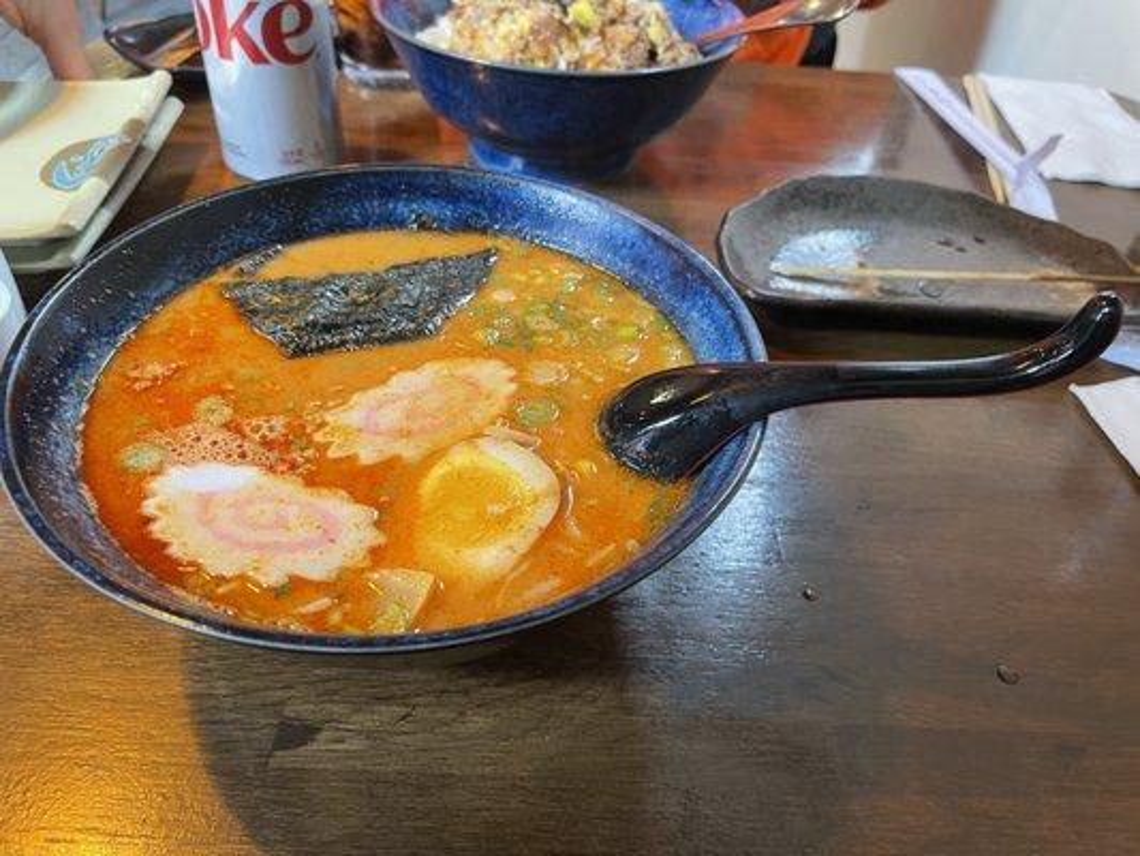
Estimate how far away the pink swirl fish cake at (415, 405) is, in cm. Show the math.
Edge pixels: (325, 452), (516, 372)
Real size ≈ 5.9 cm
Size in the image = √((516 - 325)² + (452 - 372)²) = 207 px
Focal length ≈ 920 px
Distance = focal length × real size / size in the image = 920 × 5.9 / 207 = 26.2 cm
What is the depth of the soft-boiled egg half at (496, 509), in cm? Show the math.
Edge pixels: (414, 503), (561, 502)
Real size ≈ 3.7 cm
Size in the image = √((561 - 414)² + (503 - 502)²) = 147 px
Distance = focal length × real size / size in the image = 920 × 3.7 / 147 = 23.2 cm
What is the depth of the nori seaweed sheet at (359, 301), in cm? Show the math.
Edge pixels: (223, 293), (497, 258)
Real size ≈ 9.0 cm
Size in the image = √((497 - 223)² + (293 - 258)²) = 276 px
Distance = focal length × real size / size in the image = 920 × 9.0 / 276 = 30.0 cm
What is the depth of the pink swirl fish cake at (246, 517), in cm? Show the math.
Edge pixels: (144, 497), (378, 544)
Real size ≈ 5.9 cm
Size in the image = √((378 - 144)² + (544 - 497)²) = 239 px
Distance = focal length × real size / size in the image = 920 × 5.9 / 239 = 22.7 cm
